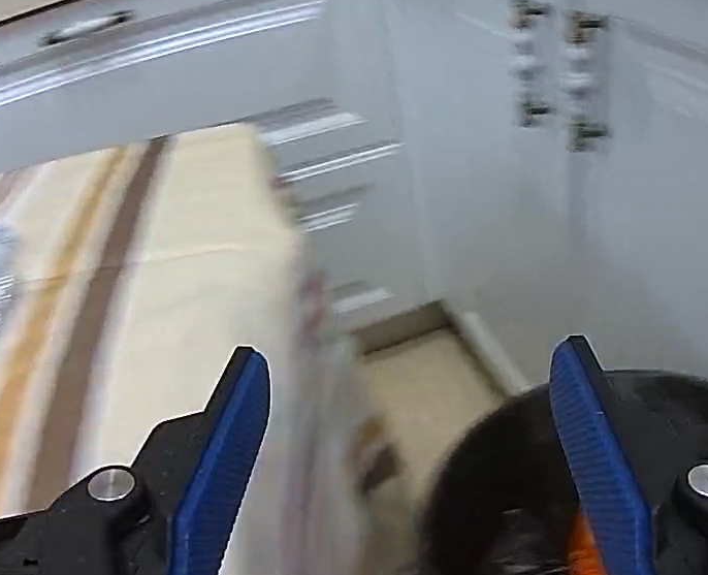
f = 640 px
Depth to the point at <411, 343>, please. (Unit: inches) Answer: Roughly 44.8 in from the viewpoint.
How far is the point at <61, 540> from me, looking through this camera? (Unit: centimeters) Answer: The point at <61, 540> sits about 6.9 cm away.
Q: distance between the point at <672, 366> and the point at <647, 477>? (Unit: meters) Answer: ~0.473 m
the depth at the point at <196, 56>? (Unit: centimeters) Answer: Roughly 75.7 cm from the viewpoint.
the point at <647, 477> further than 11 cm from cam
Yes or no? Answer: No.
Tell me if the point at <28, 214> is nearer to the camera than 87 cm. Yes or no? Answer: Yes.
